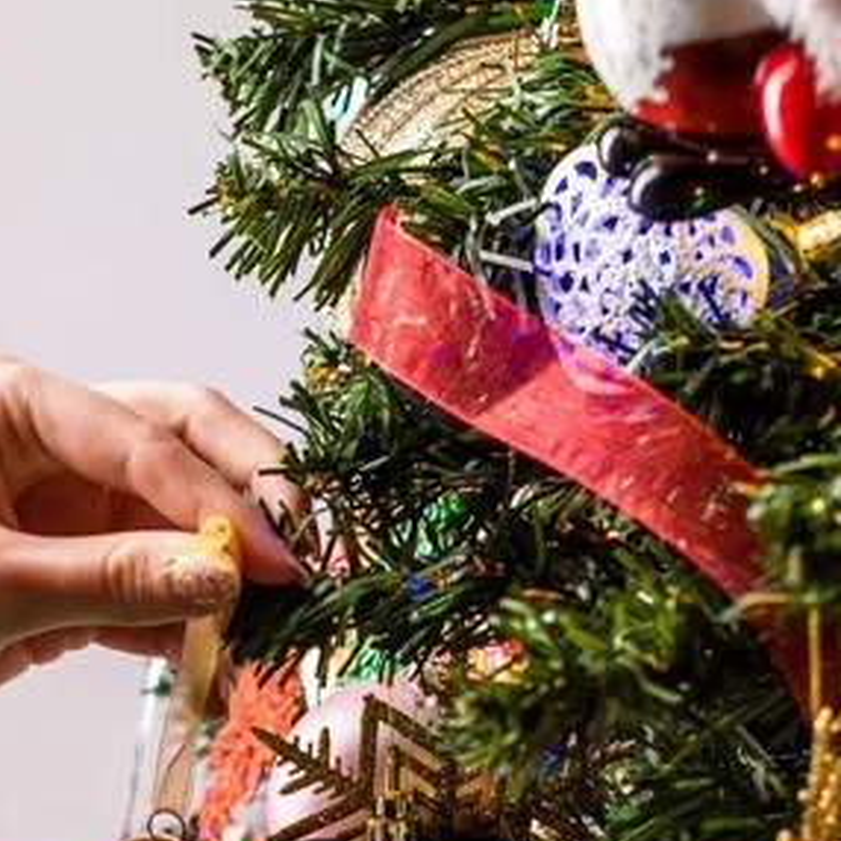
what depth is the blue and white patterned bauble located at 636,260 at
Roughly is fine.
28 inches.
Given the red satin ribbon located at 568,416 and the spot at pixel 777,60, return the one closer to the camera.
The spot at pixel 777,60.
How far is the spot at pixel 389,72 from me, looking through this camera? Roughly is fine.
33 inches.
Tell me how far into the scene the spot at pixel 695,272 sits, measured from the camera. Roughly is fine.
27 inches.
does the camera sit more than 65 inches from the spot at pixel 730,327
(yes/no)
No.
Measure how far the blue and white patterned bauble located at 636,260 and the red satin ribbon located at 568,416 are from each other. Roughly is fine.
2 inches.
